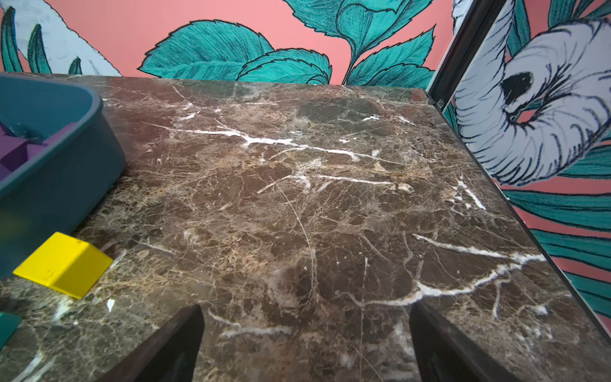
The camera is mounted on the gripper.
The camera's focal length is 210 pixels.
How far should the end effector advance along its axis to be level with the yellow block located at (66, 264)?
approx. 4.3 centimetres
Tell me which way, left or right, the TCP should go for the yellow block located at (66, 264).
left
